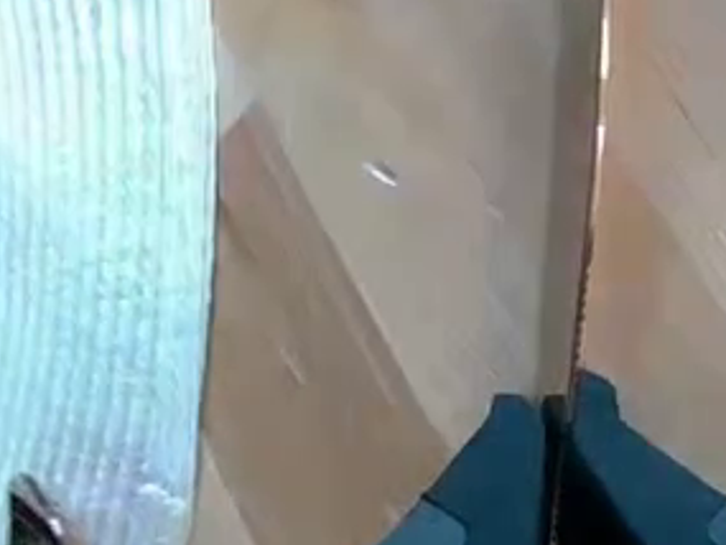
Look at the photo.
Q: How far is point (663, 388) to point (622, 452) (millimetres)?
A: It's about 8 mm.
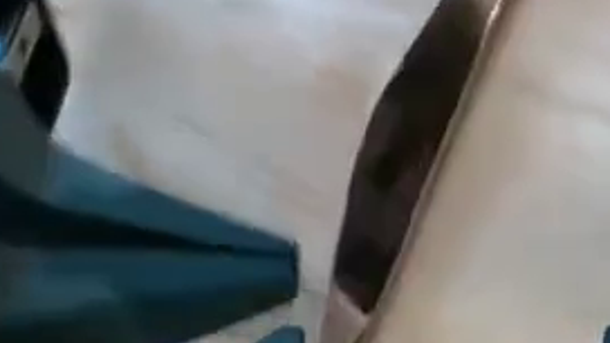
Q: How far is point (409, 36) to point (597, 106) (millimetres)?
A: It's about 45 mm.
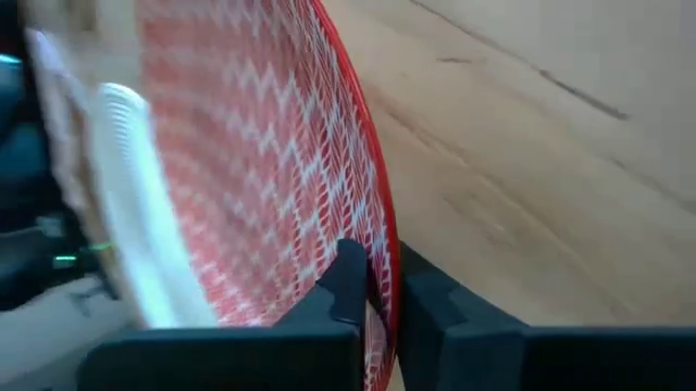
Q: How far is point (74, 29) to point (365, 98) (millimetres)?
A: It's about 376 mm.
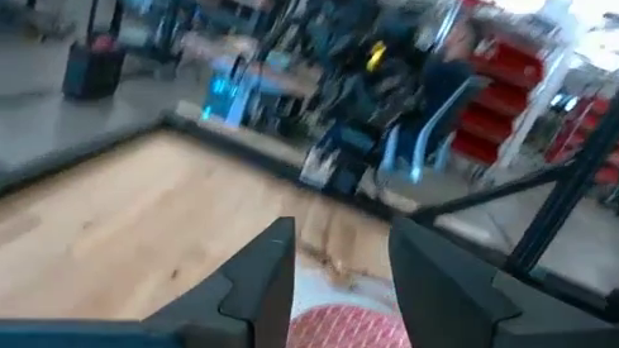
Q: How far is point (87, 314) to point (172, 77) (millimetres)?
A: It's about 3915 mm.
